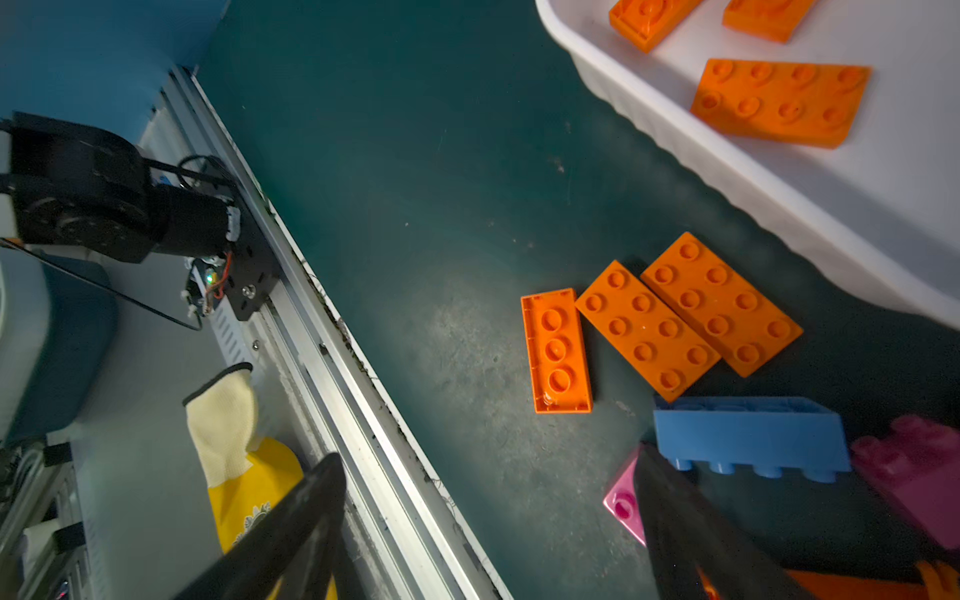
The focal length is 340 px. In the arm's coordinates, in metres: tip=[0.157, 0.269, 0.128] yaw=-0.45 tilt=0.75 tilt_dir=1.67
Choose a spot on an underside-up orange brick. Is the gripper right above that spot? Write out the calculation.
Underside-up orange brick: pixel (555, 350)
Spot straight below the gripper: (564, 398)
Error right in the picture ≈ -0.004 m
Error up in the picture ≈ 0.025 m
Picture right, in the arm's axes = (cos(yaw), sin(yaw)) = (cos(-0.45), sin(-0.45)) = (0.900, -0.435)
Picture up, in the arm's axes = (-sin(yaw), cos(yaw)) = (0.435, 0.900)
Move = error right · picture right + error up · picture up = -0.004 · (0.900, -0.435) + 0.025 · (0.435, 0.900) = (0.007, 0.024) m
Goal = tip + move = (0.157, 0.269) + (0.007, 0.024) = (0.164, 0.293) m
Distance to move = √(0.007² + 0.024²) = 0.025 m
Lined up (within 0.02 m)? 0.025 ≥ 0.02, so no
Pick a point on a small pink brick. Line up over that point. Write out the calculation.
Small pink brick: pixel (623, 501)
Spot straight below the gripper: (564, 398)
Error right in the picture ≈ 0.029 m
Error up in the picture ≈ -0.042 m
Picture right, in the arm's axes = (cos(yaw), sin(yaw)) = (cos(-0.45), sin(-0.45)) = (0.900, -0.435)
Picture up, in the arm's axes = (-sin(yaw), cos(yaw)) = (0.435, 0.900)
Move = error right · picture right + error up · picture up = 0.029 · (0.900, -0.435) + (-0.042) · (0.435, 0.900) = (0.008, -0.050) m
Goal = tip + move = (0.157, 0.269) + (0.008, -0.050) = (0.165, 0.219) m
Distance to move = √(0.008² + (-0.050)²) = 0.051 m
Lined up already (within 0.02 m)? 0.051 ≥ 0.02, so no
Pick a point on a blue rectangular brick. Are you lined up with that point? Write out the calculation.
Blue rectangular brick: pixel (748, 436)
Spot straight below the gripper: (564, 398)
Error right in the picture ≈ 0.080 m
Error up in the picture ≈ -0.006 m
Picture right, in the arm's axes = (cos(yaw), sin(yaw)) = (cos(-0.45), sin(-0.45)) = (0.900, -0.435)
Picture up, in the arm's axes = (-sin(yaw), cos(yaw)) = (0.435, 0.900)
Move = error right · picture right + error up · picture up = 0.080 · (0.900, -0.435) + (-0.006) · (0.435, 0.900) = (0.069, -0.040) m
Goal = tip + move = (0.157, 0.269) + (0.069, -0.040) = (0.226, 0.229) m
Distance to move = √(0.069² + (-0.040)²) = 0.080 m
Lined up (within 0.02 m)? 0.080 ≥ 0.02, so no
